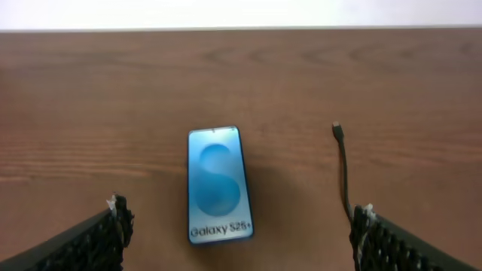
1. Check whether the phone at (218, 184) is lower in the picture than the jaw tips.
no
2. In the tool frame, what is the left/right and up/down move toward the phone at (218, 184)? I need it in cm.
left: 3.0, down: 11.8
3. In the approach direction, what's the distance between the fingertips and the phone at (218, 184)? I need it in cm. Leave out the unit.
17.8
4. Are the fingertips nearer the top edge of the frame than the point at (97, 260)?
yes
